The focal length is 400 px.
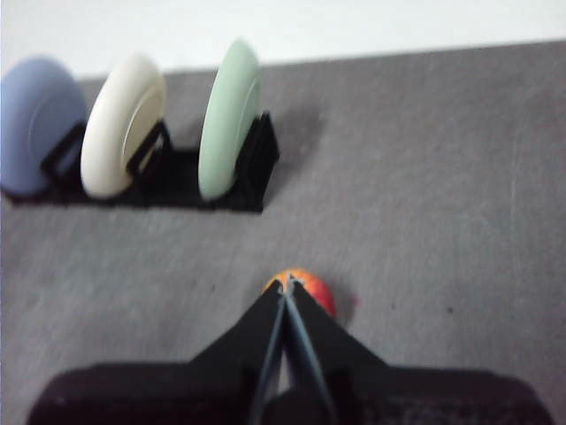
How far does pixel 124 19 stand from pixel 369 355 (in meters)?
0.867

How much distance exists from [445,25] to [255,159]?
17.15 inches

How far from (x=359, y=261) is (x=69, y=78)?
1.584 feet

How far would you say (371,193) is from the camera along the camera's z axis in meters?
0.506

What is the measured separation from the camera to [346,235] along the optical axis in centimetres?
46.7

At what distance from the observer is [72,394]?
5.2 centimetres

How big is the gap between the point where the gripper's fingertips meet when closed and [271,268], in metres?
0.324

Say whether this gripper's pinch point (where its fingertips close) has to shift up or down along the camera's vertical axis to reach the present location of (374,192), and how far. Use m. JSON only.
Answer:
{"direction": "up", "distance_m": 0.050}

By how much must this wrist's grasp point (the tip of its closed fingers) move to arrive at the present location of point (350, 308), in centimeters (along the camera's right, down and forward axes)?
(6.1, 7.3, 27.1)

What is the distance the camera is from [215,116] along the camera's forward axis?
0.391 meters

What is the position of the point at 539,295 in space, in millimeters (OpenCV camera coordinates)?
(236, 80, 379)

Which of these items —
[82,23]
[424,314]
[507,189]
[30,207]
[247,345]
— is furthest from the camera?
[82,23]

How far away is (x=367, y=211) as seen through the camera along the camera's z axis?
48.8 cm

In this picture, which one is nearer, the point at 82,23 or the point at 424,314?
the point at 424,314

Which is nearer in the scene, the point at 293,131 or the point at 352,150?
the point at 352,150

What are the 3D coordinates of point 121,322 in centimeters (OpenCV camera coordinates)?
(-18.5, 12.2, 44.0)

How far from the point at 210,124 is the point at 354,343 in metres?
0.336

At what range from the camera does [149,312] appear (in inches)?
17.39

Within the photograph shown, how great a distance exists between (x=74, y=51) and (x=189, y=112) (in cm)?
35.0

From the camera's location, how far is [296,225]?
49.2 cm

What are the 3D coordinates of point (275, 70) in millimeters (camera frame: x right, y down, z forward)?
(-28, -269, 763)

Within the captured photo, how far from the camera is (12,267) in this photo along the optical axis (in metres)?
0.525

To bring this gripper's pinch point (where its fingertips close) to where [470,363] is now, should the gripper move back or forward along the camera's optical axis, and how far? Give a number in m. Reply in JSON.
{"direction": "forward", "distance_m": 0.217}

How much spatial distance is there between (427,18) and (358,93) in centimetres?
17.5

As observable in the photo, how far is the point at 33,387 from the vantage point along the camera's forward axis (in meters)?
0.404

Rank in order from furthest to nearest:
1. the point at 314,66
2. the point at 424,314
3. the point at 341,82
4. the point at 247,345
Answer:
the point at 314,66
the point at 341,82
the point at 424,314
the point at 247,345

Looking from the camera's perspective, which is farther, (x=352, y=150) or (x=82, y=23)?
(x=82, y=23)
